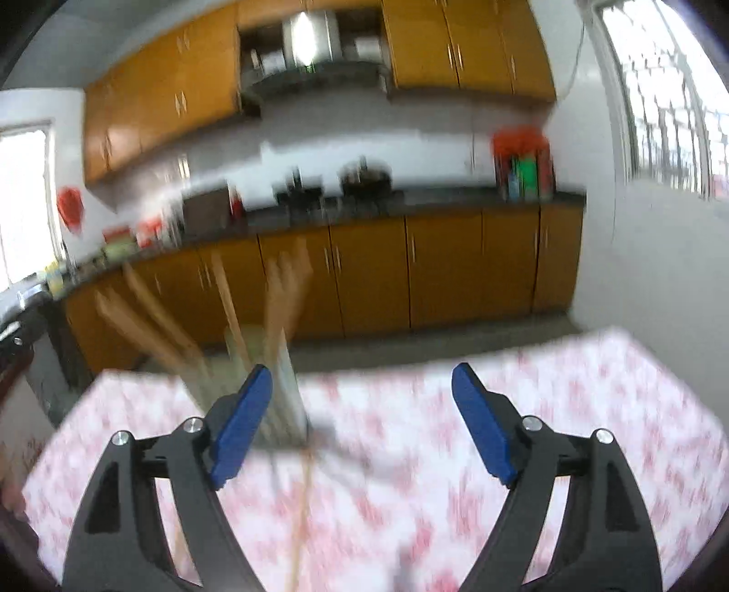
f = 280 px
The z-distance from the camera to pixel (x=319, y=292) is 1.49 m.
The vector from pixel (x=432, y=240) to pixel (x=319, y=292) has a length of 0.65 m.
The 3D distance between pixel (x=347, y=147) and pixel (x=466, y=372) comes to 1.90 m.
Behind pixel (x=466, y=372), at a greater camera distance, sits pixel (x=347, y=147), by 1.59 m.
The range from the camera to pixel (x=432, y=240) is 1.38 m.
Measured from the camera, pixel (x=268, y=150) is 1.69 m away.
Along the camera's viewing axis, pixel (x=164, y=96) is 1.13 m out.
